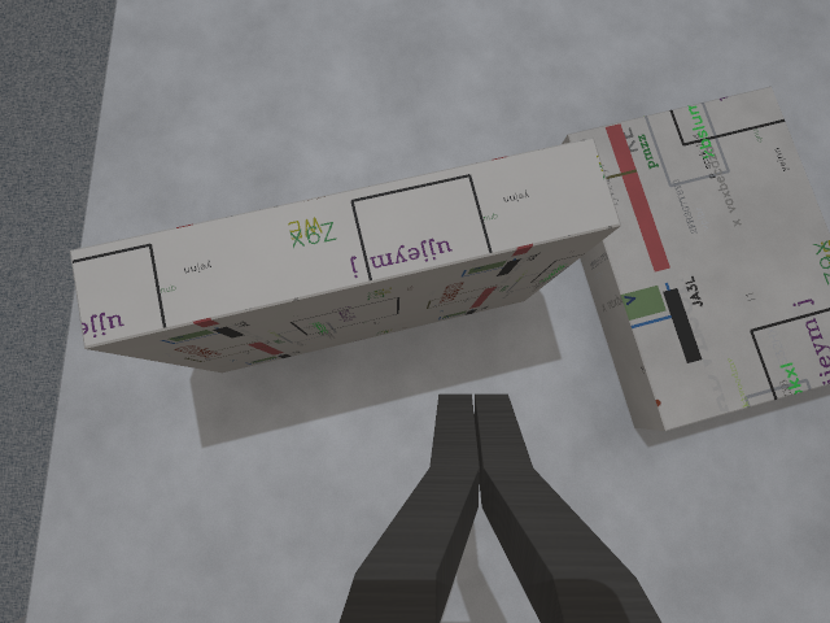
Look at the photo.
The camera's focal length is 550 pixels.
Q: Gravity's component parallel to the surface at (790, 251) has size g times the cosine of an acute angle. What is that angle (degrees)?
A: 90
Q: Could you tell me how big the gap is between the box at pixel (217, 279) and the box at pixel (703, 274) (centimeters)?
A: 4.5
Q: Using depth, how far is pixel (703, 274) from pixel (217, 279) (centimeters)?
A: 28.0
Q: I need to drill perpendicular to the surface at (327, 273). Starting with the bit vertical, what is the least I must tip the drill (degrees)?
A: 0
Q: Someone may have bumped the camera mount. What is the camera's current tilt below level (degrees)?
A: 80
